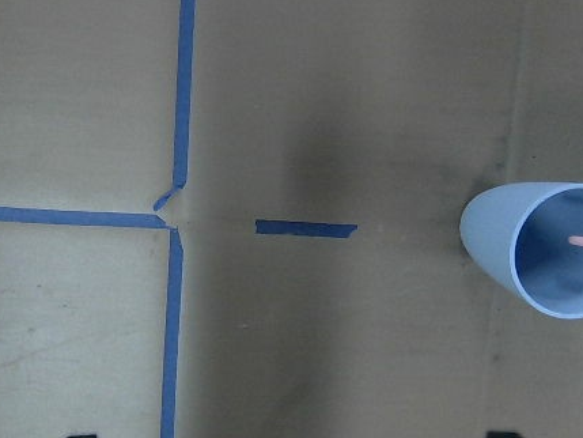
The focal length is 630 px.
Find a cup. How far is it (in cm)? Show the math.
Position in the image: (517, 225)
Edges: (551, 182), (551, 314)
Apparent size = 314 − 182 = 132 px
Physical size ≈ 7.9 cm
Depth = focal length × physical size / apparent size = 630 × 7.9 / 132 = 37.7 cm
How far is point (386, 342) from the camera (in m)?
0.47
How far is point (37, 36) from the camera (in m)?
0.43
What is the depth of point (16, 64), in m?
0.43
